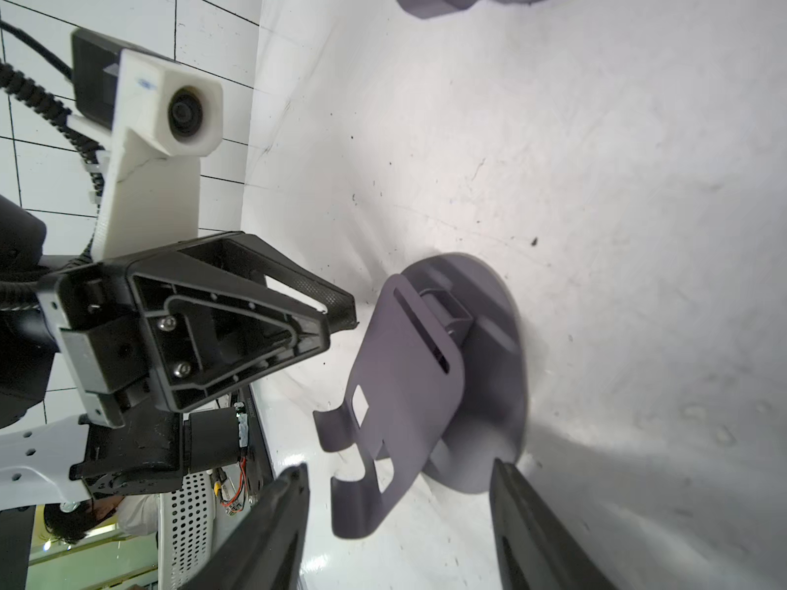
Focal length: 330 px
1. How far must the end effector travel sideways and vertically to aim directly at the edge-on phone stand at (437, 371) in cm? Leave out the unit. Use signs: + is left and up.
(-1.2, +2.0)
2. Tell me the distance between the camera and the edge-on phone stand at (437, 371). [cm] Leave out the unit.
10.6
